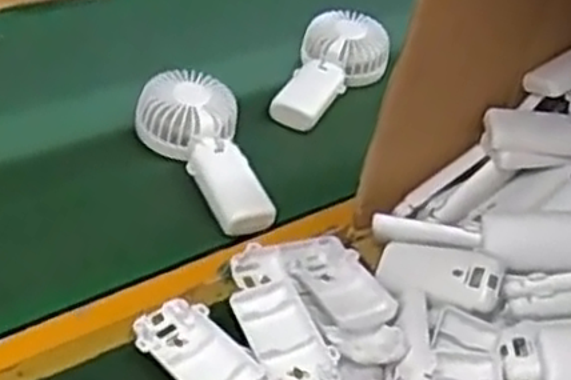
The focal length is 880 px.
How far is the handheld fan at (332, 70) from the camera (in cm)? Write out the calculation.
Endpoints: (362, 12), (304, 132)
Physical size: about 13.1 cm
Size in the image = sqrt((362 - 304)^2 + (132 - 12)^2) = 133 px
Depth = focal length * physical size / size in the image = 880 * 13.1 / 133 = 86.7 cm
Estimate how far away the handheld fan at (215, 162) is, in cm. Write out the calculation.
Endpoints: (148, 80), (275, 220)
Physical size: about 16.0 cm
Size in the image = sqrt((275 - 148)^2 + (220 - 80)^2) = 189 px
Depth = focal length * physical size / size in the image = 880 * 16.0 / 189 = 74.5 cm
